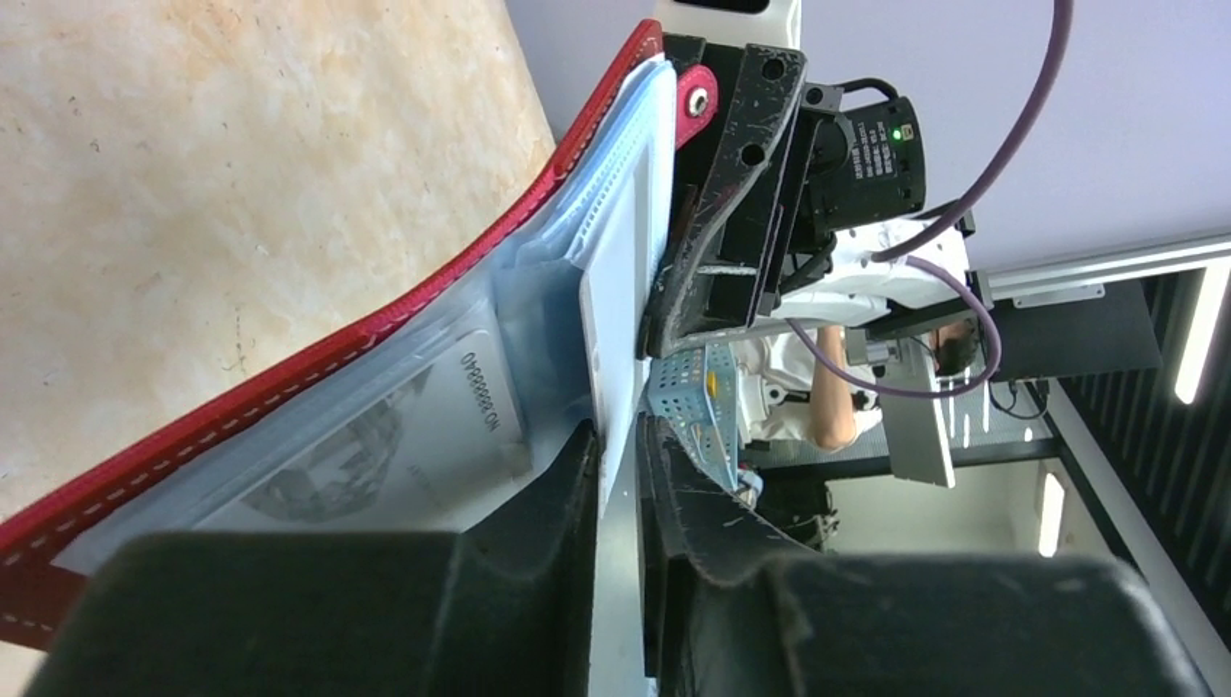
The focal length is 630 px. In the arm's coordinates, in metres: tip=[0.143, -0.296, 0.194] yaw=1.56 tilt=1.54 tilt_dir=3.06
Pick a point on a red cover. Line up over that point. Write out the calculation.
Red cover: at (39, 588)
Going straight down, the gripper lands at: (97, 522)
Offset right in the picture ≈ -0.070 m
Offset up in the picture ≈ -0.049 m
Picture right, in the arm's axes = (cos(yaw), sin(yaw)) = (cos(1.56), sin(1.56)) = (0.011, 1.000)
Picture up, in the arm's axes = (-sin(yaw), cos(yaw)) = (-1.000, 0.011)
Move = offset right × picture right + offset up × picture up = -0.070 × (0.011, 1.000) + (-0.049) × (-1.000, 0.011) = (0.048, -0.071) m
Goal = tip + move = (0.143, -0.296) + (0.048, -0.071) = (0.191, -0.367) m
Distance to move = √(0.048² + (-0.071)²) = 0.086 m
Lined up already (within 0.02 m)? 0.086 ≥ 0.02, so no
